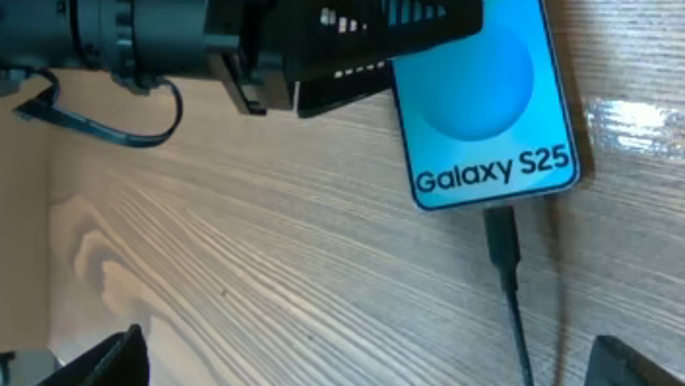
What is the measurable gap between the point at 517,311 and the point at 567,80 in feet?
0.329

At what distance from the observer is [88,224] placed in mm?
716

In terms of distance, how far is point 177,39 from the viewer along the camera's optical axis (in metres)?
0.228

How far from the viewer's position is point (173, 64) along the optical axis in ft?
0.780

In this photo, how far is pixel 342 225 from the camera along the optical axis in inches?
14.31

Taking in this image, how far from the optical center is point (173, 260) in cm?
54.6

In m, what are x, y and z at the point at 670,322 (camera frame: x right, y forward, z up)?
(0.117, 0.224, -0.046)

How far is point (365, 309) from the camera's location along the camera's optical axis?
1.164 feet

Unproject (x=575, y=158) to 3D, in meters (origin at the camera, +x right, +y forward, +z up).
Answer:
(0.090, 0.239, 0.014)

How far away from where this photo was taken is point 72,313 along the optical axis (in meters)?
0.791

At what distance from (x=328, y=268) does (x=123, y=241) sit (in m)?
0.334

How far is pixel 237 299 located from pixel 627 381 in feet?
1.325

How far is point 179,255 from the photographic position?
538 millimetres

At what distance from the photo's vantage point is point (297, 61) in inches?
8.36

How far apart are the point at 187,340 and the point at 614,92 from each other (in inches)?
16.32

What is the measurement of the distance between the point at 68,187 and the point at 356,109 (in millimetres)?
539

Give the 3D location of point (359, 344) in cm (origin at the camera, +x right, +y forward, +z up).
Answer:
(1.0, 36.1, -8.4)

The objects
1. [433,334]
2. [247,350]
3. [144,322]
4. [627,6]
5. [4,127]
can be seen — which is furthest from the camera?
[4,127]

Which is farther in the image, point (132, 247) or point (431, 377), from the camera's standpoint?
point (132, 247)

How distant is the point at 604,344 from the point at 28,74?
0.784 ft

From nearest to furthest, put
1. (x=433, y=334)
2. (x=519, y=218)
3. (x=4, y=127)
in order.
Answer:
(x=519, y=218) < (x=433, y=334) < (x=4, y=127)

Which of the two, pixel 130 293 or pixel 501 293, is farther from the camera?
pixel 130 293
